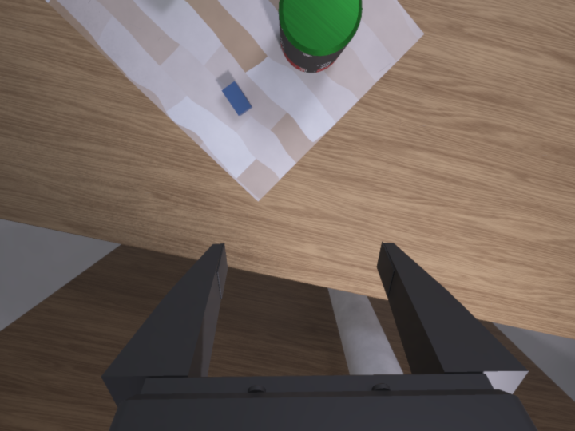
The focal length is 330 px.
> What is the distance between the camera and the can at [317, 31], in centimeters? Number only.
29.4
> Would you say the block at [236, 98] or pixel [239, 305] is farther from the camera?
pixel [239, 305]
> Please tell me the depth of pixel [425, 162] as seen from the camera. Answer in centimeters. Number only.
43.4
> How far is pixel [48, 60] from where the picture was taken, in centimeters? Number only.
40.1
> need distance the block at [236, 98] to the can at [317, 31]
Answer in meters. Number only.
0.137
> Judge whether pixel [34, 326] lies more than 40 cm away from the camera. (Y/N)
Y
